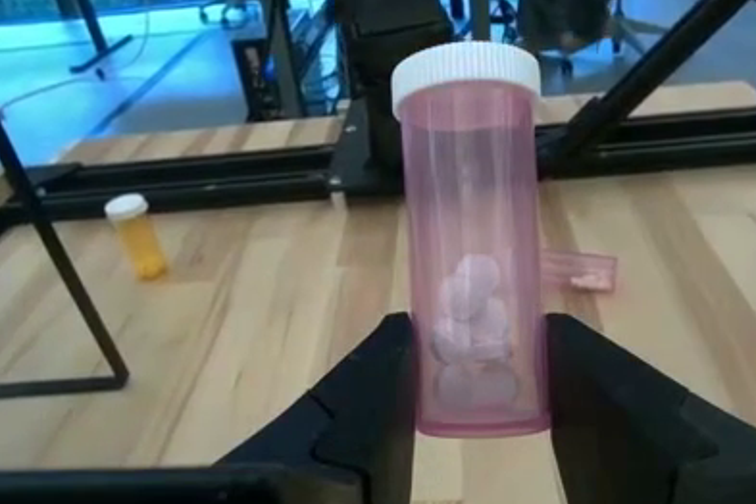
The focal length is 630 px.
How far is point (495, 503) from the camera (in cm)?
28.4
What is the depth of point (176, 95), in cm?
324.3
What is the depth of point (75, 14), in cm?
405.8
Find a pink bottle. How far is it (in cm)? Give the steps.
Pixel: (464, 85)
Edge pixels: (465, 42), (476, 435)
Size in the image = sqrt((476 - 465)^2 + (435 - 42)^2) = 393 px
True size: about 6.2 cm
Depth = focal length * true size / size in the image = 630 * 6.2 / 393 = 9.9 cm
